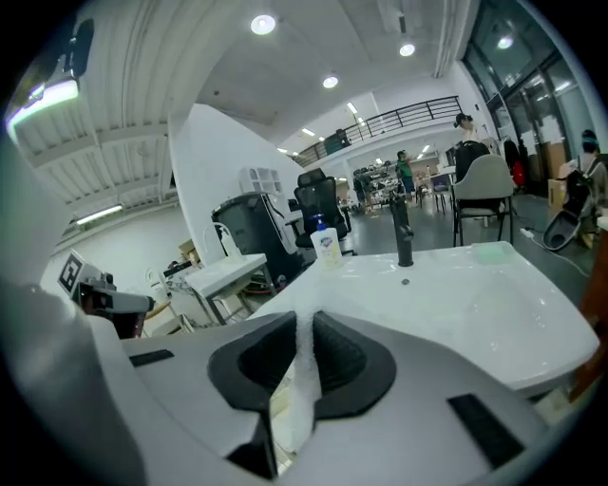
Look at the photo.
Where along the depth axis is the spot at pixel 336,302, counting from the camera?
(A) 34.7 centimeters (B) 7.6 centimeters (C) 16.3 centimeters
A

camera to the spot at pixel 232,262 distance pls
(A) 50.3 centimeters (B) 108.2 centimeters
B

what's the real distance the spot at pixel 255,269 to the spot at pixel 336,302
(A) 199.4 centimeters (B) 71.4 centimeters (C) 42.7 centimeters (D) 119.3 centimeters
B

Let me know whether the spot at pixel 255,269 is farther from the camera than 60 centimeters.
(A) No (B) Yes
B

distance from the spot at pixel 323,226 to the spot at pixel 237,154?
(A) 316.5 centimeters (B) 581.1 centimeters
A

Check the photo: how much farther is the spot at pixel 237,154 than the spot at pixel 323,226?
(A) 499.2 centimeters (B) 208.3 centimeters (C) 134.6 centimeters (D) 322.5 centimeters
B

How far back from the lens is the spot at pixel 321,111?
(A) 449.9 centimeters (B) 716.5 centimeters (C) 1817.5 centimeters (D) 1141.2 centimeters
A

